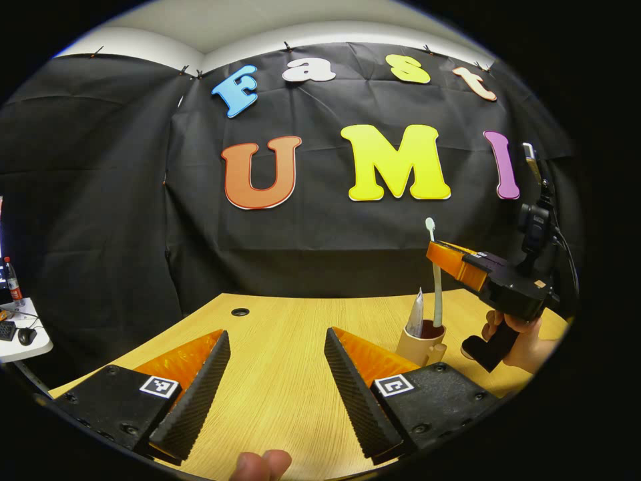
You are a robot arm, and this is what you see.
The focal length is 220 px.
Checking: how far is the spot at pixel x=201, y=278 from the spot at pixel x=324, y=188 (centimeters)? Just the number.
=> 62.9
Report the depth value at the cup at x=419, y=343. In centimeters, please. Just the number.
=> 28.0
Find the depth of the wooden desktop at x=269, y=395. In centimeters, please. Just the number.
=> 25.5
